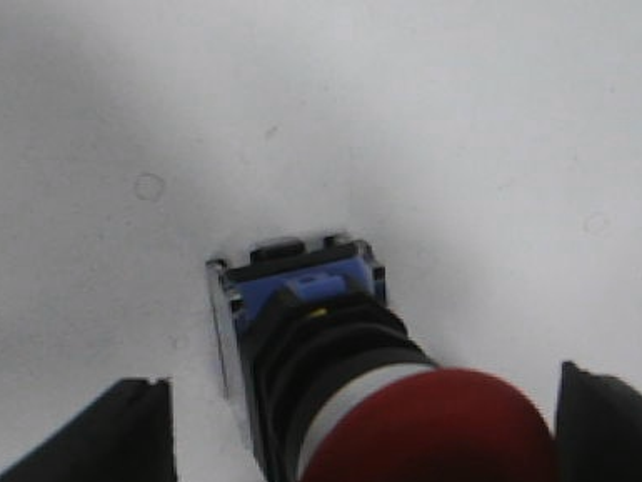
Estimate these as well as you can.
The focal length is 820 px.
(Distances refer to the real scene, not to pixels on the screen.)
pixel (x=526, y=384) to pixel (x=172, y=261) dist:
0.093 m
viewer distance to pixel (x=526, y=254):
0.191 m
pixel (x=501, y=359) distance to camera:
0.196 m
pixel (x=172, y=261) distance to camera:
0.164 m
pixel (x=337, y=122) range from camera:
0.168 m
depth at pixel (x=45, y=202):
0.154 m
closer to camera (pixel (x=82, y=129) vs pixel (x=526, y=384)):
Pixel (x=82, y=129)
